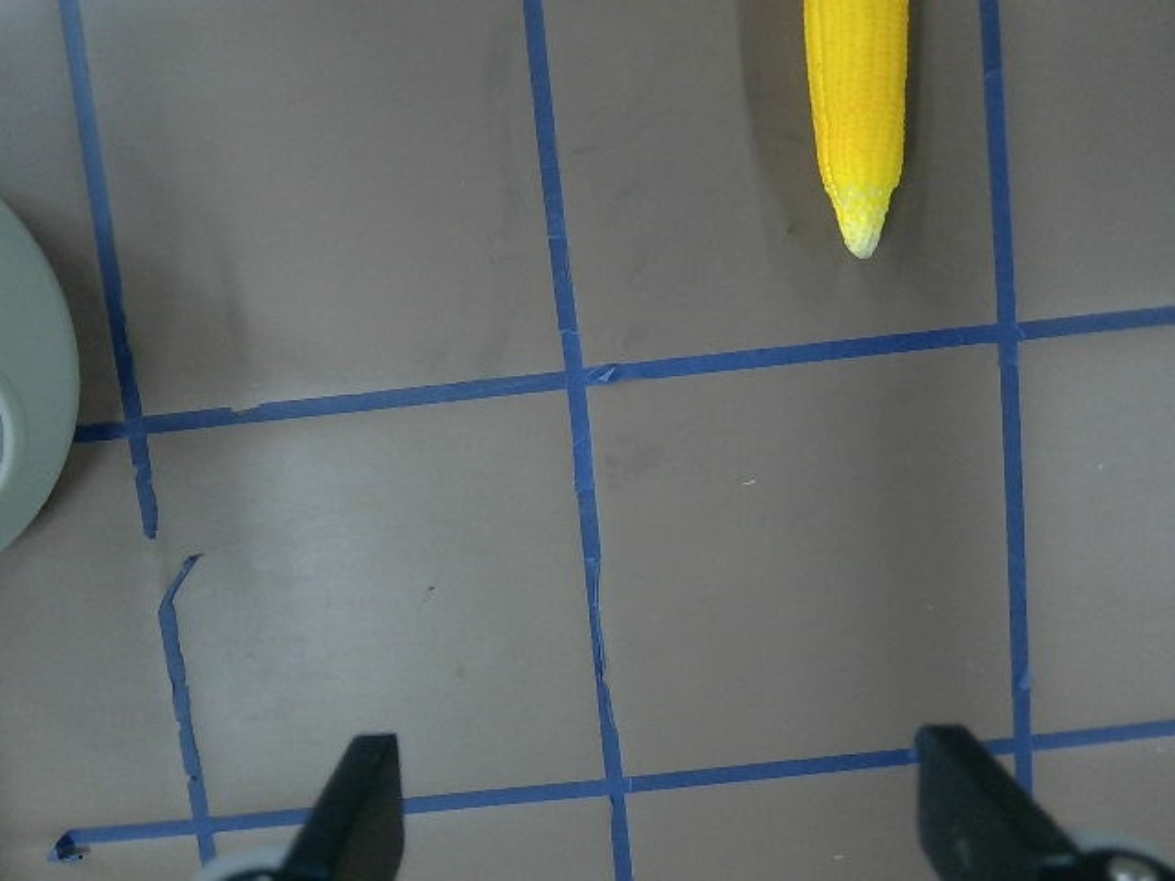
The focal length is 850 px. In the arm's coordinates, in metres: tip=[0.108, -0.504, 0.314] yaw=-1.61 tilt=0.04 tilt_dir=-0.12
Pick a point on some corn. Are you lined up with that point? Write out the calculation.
Corn: at (854, 37)
Going straight down, the gripper lands at: (616, 512)
Offset right in the image ≈ 0.116 m
Offset up in the image ≈ 0.232 m
Image right, in the arm's axes = (cos(yaw), sin(yaw)) = (cos(-1.61), sin(-1.61)) = (-0.039, -0.999)
Image up, in the arm's axes = (-sin(yaw), cos(yaw)) = (0.999, -0.039)
Move = offset right × image right + offset up × image up = 0.116 × (-0.039, -0.999) + 0.232 × (0.999, -0.039) = (0.227, -0.125) m
Target = tip + move = (0.108, -0.504) + (0.227, -0.125) = (0.335, -0.629) m
Length of the move = √(0.227² + (-0.125)²) = 0.259 m
Lined up (within 0.02 m)? 0.259 ≥ 0.02, so no
